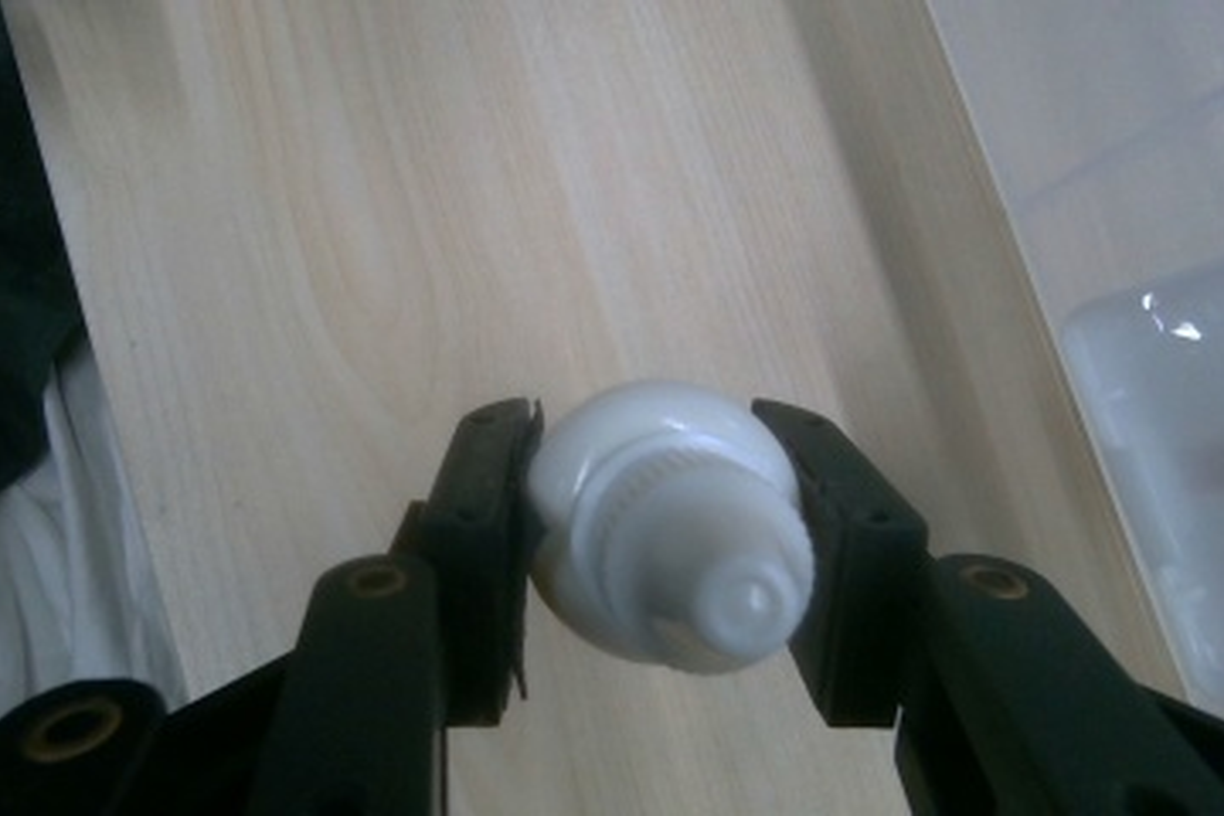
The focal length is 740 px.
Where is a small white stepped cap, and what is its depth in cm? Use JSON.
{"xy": [674, 555], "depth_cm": 7.1}
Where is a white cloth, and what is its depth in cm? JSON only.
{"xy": [39, 593], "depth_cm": 22.3}
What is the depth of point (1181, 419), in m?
0.118
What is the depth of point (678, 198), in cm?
17.3
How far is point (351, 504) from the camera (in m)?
0.162
